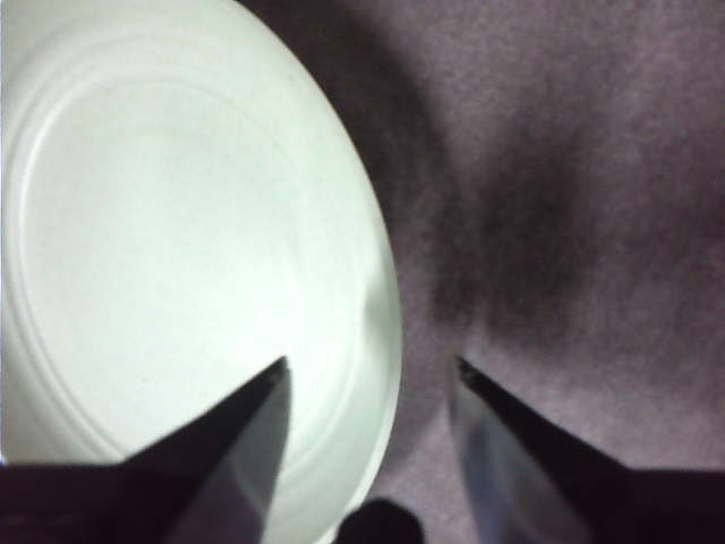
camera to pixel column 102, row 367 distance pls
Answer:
0.205 meters
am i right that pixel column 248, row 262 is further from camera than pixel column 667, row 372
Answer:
Yes
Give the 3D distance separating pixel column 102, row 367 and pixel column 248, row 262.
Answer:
0.086 meters
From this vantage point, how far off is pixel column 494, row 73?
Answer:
0.131 meters
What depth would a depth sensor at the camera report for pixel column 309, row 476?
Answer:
0.166 meters
